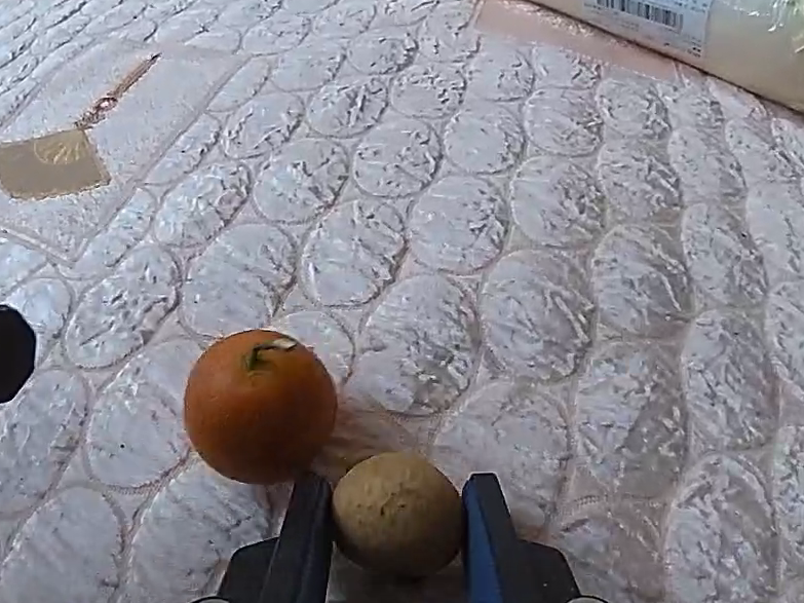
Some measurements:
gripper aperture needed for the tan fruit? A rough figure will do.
I'd estimate 23 millimeters.
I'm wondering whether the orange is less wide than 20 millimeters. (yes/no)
no
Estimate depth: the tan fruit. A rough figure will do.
It's 107 millimeters away.
